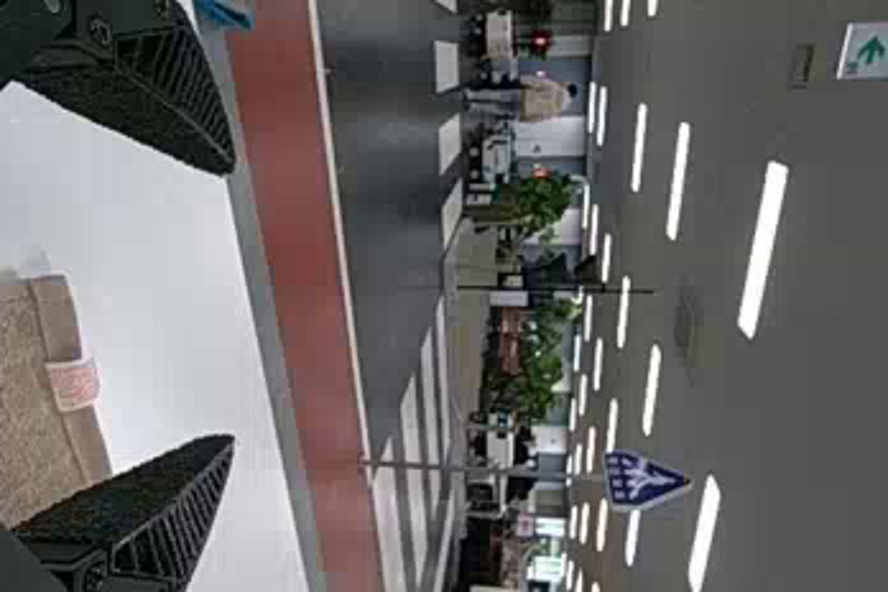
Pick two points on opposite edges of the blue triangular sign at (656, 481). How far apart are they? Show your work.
Real size ≈ 49.2 cm
Edges: (606, 481), (690, 481)
Apparent size = 690 - 606 = 84 px
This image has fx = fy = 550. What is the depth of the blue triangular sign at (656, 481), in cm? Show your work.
Distance = focal length × real size / apparent size = 550 × 49.2 / 84 = 322.1 cm
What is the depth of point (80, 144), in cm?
28.7
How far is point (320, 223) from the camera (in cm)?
286.8
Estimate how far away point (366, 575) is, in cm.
385.3
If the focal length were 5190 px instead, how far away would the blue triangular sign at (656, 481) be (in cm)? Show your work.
Distance = focal length × real size / apparent size = 5190 × 49.2 / 84 = 3039.9 cm
